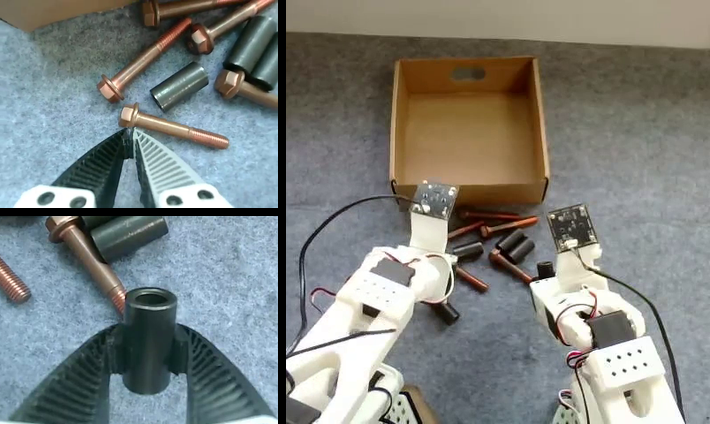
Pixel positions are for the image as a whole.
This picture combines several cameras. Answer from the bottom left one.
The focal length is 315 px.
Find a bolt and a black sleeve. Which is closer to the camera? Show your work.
Bolt: at (86, 251), depth ≈ 14.8 cm
Black sleeve: at (149, 313), depth ≈ 10.7 cm
Compare the depths: 10.7 < 14.8
Closer: black sleeve
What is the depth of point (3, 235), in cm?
16.0
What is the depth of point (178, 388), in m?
0.150
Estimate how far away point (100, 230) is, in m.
0.146
